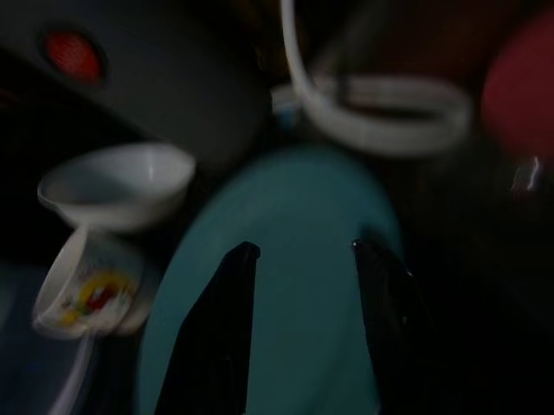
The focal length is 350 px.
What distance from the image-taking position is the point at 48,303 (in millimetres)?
298

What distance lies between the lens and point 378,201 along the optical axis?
0.508ft

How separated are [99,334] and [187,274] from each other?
134mm

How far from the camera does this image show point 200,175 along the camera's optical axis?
0.388m

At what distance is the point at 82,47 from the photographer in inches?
10.22

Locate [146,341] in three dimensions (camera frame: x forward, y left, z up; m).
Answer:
(0.262, 0.100, -0.109)

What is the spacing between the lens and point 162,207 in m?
0.353

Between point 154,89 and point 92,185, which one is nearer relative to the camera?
point 154,89

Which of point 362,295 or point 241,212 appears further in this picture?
point 241,212

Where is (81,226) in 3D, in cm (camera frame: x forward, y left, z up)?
(32.1, 18.2, -2.5)

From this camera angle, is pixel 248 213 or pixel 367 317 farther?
pixel 248 213

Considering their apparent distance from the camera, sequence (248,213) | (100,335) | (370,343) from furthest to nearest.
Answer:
(100,335) → (248,213) → (370,343)

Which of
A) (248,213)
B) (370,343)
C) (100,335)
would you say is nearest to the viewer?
(370,343)

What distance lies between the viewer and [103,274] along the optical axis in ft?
0.957

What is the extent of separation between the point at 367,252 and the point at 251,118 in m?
0.277

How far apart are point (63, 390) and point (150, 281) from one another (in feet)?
0.428

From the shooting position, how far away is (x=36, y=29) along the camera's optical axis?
9.85 inches

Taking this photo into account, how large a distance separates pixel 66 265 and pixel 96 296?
50mm

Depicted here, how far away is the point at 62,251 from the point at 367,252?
320 millimetres

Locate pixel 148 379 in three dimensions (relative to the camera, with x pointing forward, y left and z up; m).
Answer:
(0.244, 0.092, -0.128)

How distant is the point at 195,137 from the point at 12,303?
223 millimetres

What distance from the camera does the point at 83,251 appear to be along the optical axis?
28.2cm

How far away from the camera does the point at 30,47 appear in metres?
0.262
